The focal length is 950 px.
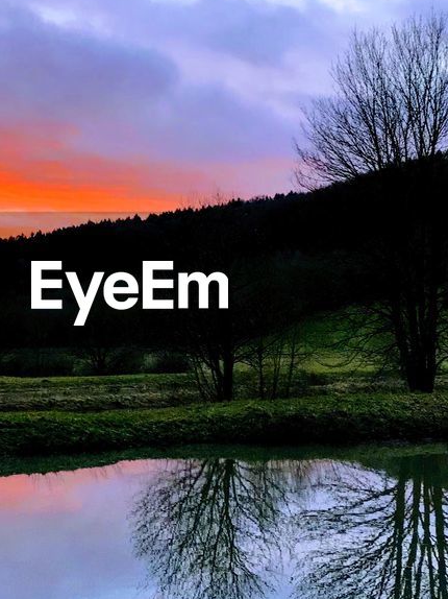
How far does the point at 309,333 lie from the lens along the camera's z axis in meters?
35.8

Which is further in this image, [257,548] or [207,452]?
[207,452]

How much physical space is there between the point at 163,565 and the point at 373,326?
60.2 ft

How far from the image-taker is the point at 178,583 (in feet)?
37.0

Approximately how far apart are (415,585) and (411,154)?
17293 millimetres

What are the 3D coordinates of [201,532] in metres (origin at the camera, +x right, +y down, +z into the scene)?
(-0.35, 3.44, 14.13)

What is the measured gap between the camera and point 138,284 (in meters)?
36.2

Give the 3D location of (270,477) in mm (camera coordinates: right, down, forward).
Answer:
(883, 3482, 18854)

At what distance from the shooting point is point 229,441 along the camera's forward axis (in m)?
23.0

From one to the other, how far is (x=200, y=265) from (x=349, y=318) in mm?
4987

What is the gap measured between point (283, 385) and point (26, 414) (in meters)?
10.5

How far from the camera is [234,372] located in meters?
32.9

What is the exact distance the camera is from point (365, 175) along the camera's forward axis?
88.4 ft

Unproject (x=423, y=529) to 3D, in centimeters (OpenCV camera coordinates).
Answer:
(290, 338, 1438)

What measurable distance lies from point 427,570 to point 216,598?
2.99 metres

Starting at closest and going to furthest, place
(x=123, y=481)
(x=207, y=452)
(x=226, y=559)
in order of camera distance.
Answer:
(x=226, y=559) → (x=123, y=481) → (x=207, y=452)

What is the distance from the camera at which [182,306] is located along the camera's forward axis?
93.0 ft

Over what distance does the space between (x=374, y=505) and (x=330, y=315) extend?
1361cm

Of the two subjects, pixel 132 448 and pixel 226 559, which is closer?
pixel 226 559

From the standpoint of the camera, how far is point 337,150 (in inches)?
1078

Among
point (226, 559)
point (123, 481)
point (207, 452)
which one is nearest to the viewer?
point (226, 559)

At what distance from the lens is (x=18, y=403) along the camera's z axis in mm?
26191
